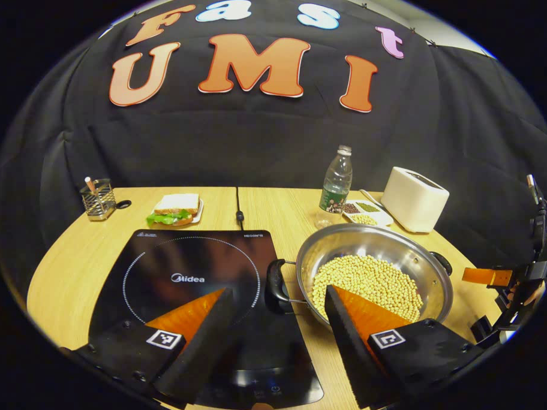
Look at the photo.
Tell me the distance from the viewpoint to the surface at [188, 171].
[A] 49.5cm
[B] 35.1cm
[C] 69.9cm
C
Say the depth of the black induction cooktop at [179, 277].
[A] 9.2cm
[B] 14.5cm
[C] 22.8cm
C
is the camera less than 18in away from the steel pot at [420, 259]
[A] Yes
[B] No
A
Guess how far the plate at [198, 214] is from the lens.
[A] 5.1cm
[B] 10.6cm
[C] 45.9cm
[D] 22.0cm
C
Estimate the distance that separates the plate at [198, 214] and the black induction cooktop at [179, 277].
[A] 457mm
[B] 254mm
B
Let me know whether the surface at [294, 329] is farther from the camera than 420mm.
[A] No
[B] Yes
A
